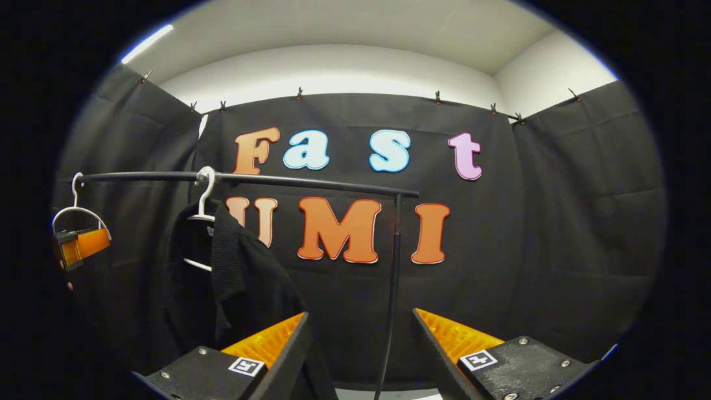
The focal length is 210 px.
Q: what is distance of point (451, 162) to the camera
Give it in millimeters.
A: 992 mm
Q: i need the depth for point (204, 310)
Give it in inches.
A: 11.7 in
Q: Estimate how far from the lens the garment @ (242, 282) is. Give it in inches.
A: 9.1 in
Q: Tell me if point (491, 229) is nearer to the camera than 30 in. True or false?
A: false
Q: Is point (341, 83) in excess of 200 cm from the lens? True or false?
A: false
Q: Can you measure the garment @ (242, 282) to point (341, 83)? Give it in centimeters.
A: 142.8 cm
